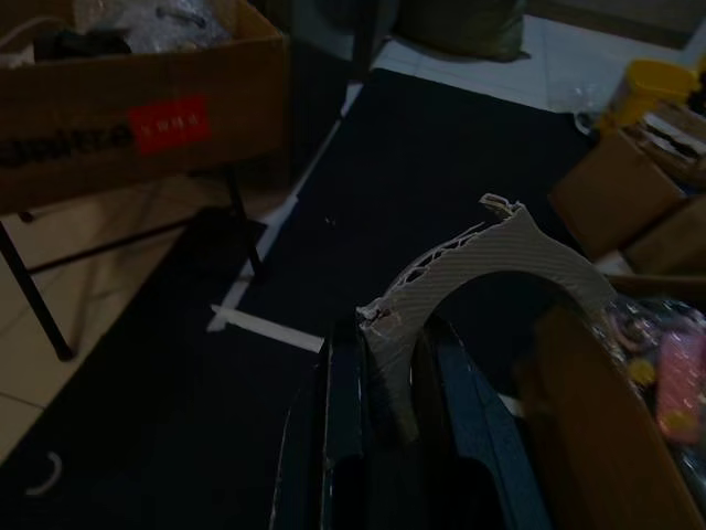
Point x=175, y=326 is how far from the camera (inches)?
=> Roughly 35.8 inches
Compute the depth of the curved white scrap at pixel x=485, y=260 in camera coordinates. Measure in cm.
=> Roughly 8.5 centimeters
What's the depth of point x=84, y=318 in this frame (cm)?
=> Roughly 89.9 centimeters
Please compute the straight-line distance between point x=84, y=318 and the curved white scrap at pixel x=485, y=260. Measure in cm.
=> Roughly 99.7 centimeters
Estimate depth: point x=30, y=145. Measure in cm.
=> Roughly 50.5 centimeters
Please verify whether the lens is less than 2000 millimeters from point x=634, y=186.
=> Yes
